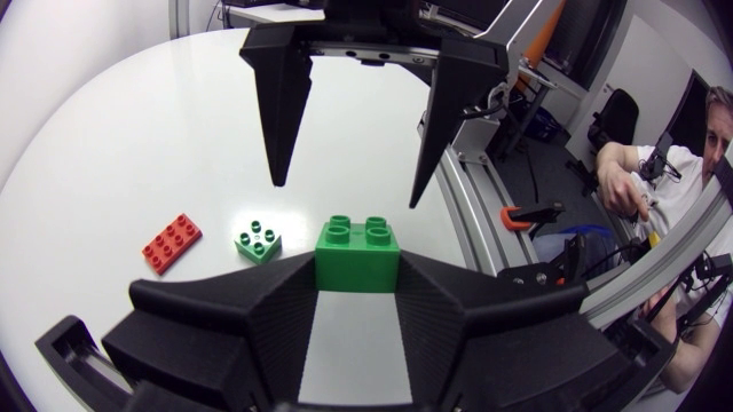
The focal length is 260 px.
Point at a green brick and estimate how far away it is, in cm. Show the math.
Location: (357, 250)
Edge pixels: (315, 253), (399, 255)
Span in the image = √((399 − 315)² + (255 − 253)²) = 84 px
True span ≈ 3.0 cm
Distance from the camera = focal length × true span ÷ span in the image = 260 × 3.0 ÷ 84 = 9.3 cm
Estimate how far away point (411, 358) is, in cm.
6.4
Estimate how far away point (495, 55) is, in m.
0.116
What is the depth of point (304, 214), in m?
0.265
